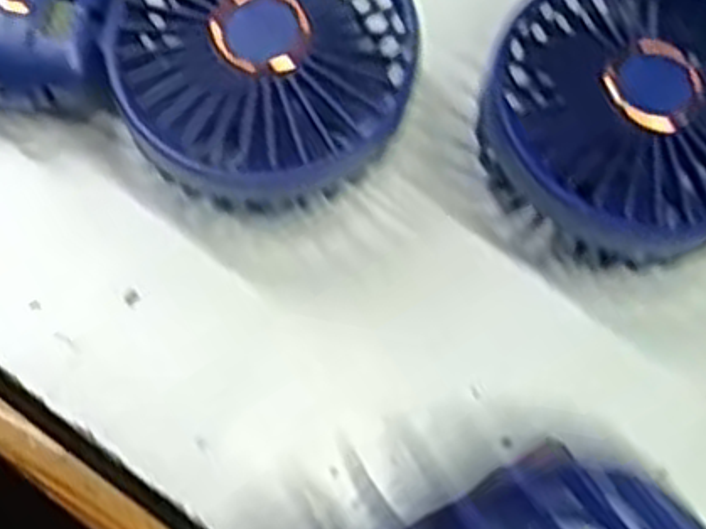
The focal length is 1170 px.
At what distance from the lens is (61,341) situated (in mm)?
339

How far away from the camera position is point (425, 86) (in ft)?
1.236

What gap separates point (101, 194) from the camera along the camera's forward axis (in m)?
0.355

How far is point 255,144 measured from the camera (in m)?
0.316

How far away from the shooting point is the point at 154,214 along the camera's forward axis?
1.163 feet

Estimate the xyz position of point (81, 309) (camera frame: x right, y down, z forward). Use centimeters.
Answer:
(-8.1, 1.3, 34.3)

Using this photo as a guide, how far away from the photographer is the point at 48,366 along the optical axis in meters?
0.335

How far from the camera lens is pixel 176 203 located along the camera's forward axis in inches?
14.04

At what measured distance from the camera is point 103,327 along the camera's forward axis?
342mm

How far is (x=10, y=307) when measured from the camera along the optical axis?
0.340m

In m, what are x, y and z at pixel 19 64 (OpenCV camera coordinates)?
(-0.096, -0.058, 0.335)

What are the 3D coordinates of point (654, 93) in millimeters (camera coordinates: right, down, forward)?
(83, -47, 330)

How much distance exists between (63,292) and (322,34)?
0.351 feet
